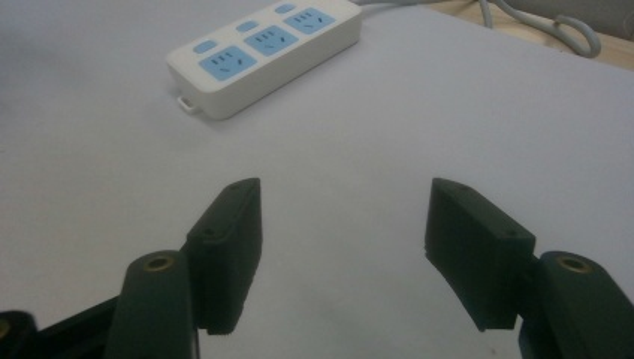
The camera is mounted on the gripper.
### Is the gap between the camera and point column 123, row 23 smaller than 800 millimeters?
Yep

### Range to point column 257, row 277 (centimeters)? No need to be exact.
18

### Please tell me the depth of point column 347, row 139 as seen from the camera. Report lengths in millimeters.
237

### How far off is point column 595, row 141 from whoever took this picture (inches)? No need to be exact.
9

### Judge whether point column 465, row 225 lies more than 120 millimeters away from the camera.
Nope

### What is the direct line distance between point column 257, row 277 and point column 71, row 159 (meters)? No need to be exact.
0.17

